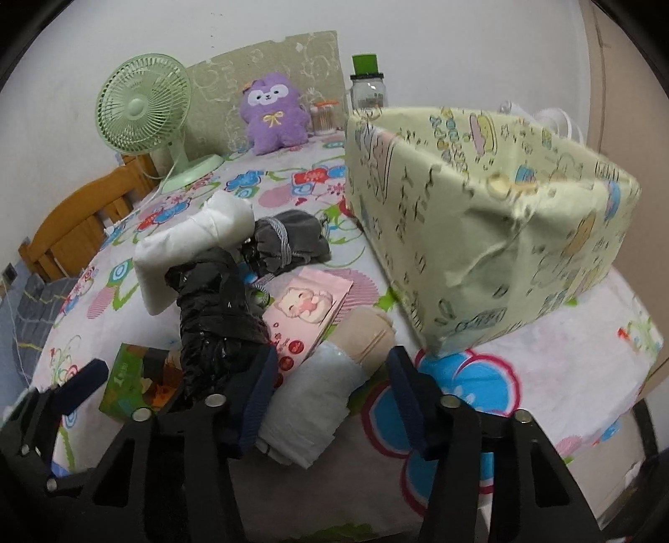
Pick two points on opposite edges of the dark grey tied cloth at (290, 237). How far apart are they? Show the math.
Real size ≈ 6.1 cm
Edge pixels: (246, 261), (321, 221)
Apparent size = √((321 − 246)² + (261 − 221)²) = 85 px
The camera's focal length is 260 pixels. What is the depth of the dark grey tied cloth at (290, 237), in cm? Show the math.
Depth = focal length × real size ÷ apparent size = 260 × 6.1 ÷ 85 = 18.7 cm
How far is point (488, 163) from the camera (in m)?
0.195
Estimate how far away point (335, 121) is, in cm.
51.6
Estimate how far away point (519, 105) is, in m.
0.416
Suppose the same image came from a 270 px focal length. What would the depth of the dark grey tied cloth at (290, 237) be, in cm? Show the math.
Depth = focal length × real size ÷ apparent size = 270 × 6.1 ÷ 85 = 19.4 cm
